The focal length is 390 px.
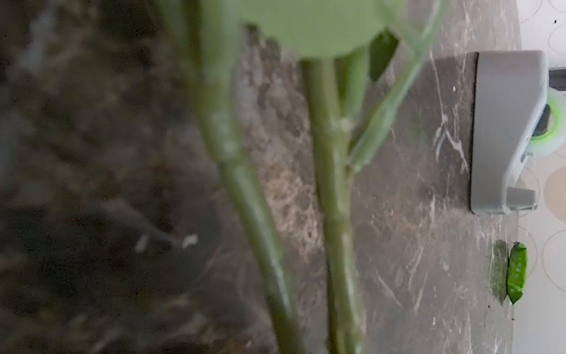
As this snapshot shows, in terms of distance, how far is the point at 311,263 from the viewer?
105 mm

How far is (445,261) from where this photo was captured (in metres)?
0.222

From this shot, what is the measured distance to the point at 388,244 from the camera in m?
0.147

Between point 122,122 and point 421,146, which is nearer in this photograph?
point 122,122

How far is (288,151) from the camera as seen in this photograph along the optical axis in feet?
0.310

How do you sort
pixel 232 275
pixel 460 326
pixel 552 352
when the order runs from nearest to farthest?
pixel 232 275
pixel 460 326
pixel 552 352

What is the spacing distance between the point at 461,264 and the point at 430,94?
0.135m

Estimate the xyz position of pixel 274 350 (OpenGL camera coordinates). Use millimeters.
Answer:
(-1, -37, -93)

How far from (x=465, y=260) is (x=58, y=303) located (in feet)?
0.890

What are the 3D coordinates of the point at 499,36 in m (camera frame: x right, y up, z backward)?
(0.227, 0.138, -0.371)

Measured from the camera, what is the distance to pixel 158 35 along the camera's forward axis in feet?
0.216

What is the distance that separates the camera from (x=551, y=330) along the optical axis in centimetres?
59.4

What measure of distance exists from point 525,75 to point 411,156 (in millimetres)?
161

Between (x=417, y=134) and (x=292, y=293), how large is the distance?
0.360 feet

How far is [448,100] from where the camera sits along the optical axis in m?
0.217

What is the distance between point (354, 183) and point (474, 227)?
0.217 m

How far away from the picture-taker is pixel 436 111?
0.646 ft

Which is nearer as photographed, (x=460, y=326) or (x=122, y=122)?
(x=122, y=122)

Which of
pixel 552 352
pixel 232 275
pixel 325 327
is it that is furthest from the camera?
pixel 552 352

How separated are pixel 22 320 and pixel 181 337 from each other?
25mm

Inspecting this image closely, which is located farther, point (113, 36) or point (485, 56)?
point (485, 56)

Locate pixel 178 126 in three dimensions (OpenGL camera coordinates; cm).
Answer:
(-1.7, 0.8, -7.0)

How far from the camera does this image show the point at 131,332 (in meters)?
0.066
